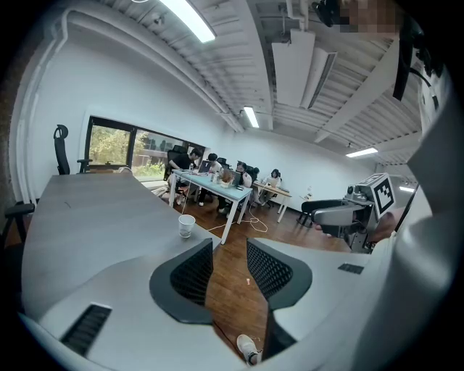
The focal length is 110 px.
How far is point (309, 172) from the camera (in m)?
3.618
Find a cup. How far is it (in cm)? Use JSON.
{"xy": [186, 225], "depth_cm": 42.8}
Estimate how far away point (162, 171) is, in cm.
264.8
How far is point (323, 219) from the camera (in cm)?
14.3
